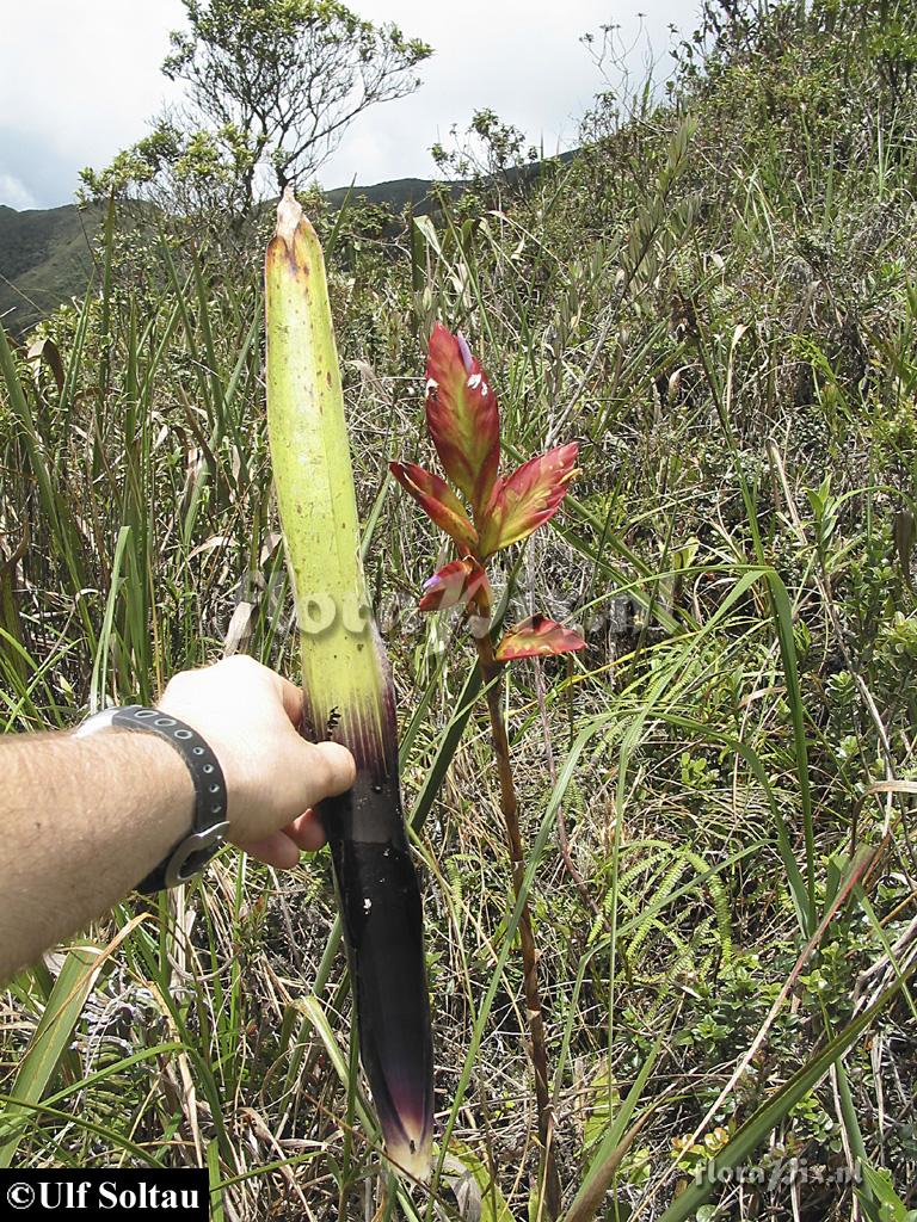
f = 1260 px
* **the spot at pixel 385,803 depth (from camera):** 51.7 centimetres.
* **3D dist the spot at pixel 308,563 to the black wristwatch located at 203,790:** 10.0 centimetres.
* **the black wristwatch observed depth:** 50.2 centimetres.
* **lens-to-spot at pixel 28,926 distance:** 45.6 centimetres.
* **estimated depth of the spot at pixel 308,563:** 49.7 centimetres.
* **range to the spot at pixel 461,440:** 50.0 centimetres.
